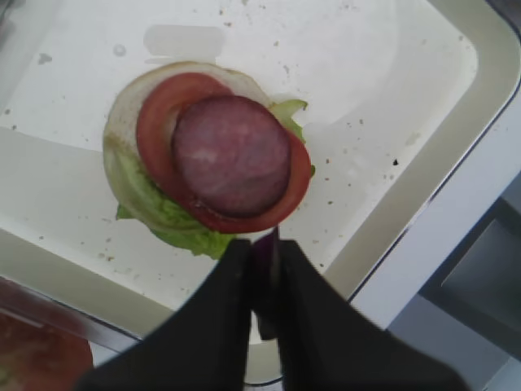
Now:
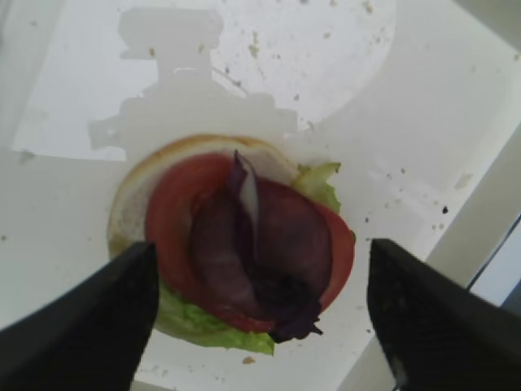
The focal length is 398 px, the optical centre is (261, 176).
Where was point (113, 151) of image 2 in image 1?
[118, 65]
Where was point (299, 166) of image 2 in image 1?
[273, 103]
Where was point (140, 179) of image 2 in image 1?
[138, 88]
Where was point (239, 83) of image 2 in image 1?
[230, 24]
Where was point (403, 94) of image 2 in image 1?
[365, 52]
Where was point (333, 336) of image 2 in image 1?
hidden
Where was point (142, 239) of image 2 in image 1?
[134, 139]
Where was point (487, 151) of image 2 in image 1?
[434, 114]
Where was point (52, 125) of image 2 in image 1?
[71, 35]
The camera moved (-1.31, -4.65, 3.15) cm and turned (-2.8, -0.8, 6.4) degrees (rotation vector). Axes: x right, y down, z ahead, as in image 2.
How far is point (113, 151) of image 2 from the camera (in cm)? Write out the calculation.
In image 1: (118, 65)
Lens distortion: small
Corrected for the turn = (118, 65) rotated by (2.8, 0.8, -6.4) degrees = (110, 61)
Shift in y = 61 - 151 = -90 px
Pixels from centre = 61 - 176 = -115 px
Depth = (focal length * move down - pixels from centre * move ahead) / shift = (398 * (-4.65) - (-115) * 3.15) / (-90) = (-1850.7 - (-362.25)) / (-90) = -1488.45 / (-90) = 16.5 cm
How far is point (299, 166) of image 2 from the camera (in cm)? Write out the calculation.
In image 1: (273, 103)
Lens distortion: small
Corrected for the turn = (273, 103) rotated by (2.8, 0.8, -6.4) degrees = (269, 81)
Shift in y = 81 - 166 = -85 px
Pixels from centre = 81 - 176 = -95 px
Depth = (focal length * move down - pixels from centre * move ahead) / shift = (398 * (-4.65) - (-95) * 3.15) / (-85) = (-1850.7 - (-299.25)) / (-85) = -1551.45 / (-85) = 18.3 cm
